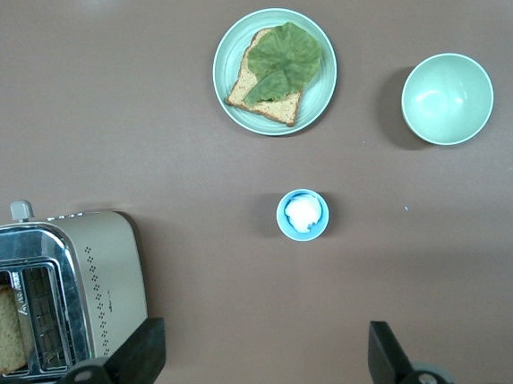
A crop window starts centred on the image; to move it farther from the toaster, should it slide left or right? Format: JSON
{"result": "right"}
If the toaster tows the duller grey-blue cup behind it, which way is the pair heading in the image, right or left? Format: JSON
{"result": "left"}
